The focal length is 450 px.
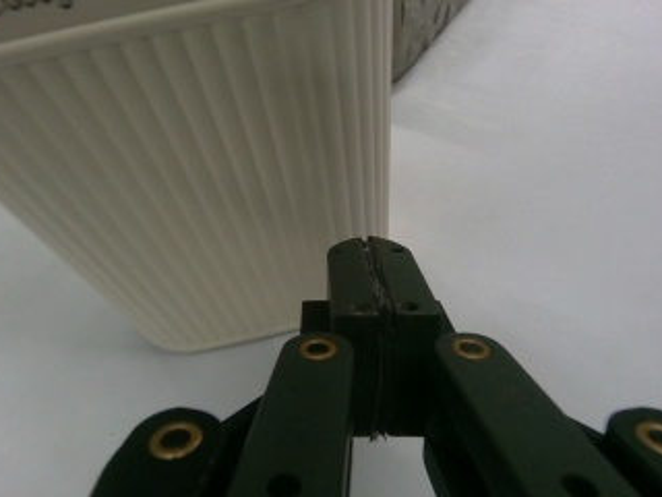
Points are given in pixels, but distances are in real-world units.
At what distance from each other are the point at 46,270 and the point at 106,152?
122mm

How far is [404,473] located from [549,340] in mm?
64

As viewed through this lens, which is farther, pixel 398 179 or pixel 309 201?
pixel 398 179

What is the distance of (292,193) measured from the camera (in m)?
0.115

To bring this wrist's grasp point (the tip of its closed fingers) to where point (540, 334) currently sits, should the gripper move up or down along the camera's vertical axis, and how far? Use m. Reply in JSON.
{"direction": "down", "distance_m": 0.022}

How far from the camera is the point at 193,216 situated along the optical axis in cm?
11.3

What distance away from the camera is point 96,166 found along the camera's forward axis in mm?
96

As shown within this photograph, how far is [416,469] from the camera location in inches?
5.20

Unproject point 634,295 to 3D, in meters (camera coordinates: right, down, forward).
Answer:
(0.105, 0.016, 0.155)

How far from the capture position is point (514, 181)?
0.188 meters

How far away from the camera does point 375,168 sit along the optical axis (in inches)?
4.63

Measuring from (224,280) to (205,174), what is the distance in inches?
1.54

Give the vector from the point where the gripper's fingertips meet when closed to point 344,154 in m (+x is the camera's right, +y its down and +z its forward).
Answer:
(-0.004, -0.029, -0.002)

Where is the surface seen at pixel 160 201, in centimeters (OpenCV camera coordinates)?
(-4.1, -1.1, 10.7)

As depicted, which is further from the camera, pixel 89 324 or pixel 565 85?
pixel 565 85

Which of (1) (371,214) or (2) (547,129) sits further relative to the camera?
(2) (547,129)

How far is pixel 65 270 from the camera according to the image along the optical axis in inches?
7.33

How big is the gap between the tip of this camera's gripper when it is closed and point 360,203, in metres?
0.019

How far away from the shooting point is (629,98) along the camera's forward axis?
8.20 inches

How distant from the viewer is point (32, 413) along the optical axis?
0.503 feet

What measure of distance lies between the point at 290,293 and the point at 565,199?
120mm

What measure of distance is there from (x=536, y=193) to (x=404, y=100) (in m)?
0.080

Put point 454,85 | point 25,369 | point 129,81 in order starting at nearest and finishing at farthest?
point 129,81 → point 25,369 → point 454,85

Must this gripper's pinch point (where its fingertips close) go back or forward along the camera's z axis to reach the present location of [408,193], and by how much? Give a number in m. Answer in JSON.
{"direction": "forward", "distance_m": 0.078}

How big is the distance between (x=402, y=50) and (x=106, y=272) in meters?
0.165

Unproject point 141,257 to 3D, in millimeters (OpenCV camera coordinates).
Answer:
(-50, 2, 119)

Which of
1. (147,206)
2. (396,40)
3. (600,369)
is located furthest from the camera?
(396,40)
